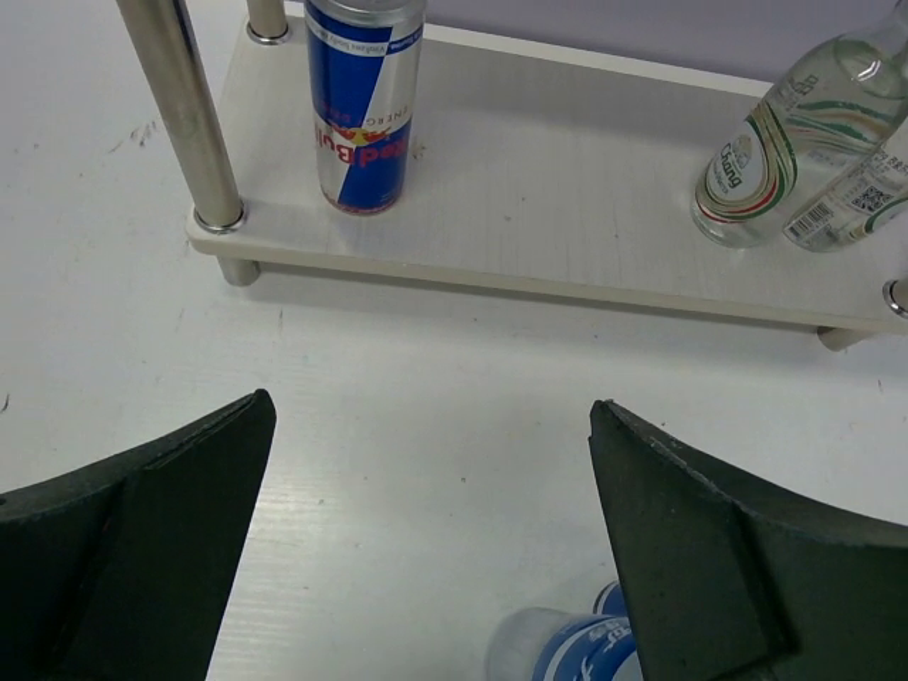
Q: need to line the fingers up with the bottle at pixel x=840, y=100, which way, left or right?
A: My answer: right.
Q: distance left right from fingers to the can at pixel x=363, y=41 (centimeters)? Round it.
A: About 3 centimeters to the left, I think.
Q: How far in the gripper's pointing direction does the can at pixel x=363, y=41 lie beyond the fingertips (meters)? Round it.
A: I'd say 0.16 meters.
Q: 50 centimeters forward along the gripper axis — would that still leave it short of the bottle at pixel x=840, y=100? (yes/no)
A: no
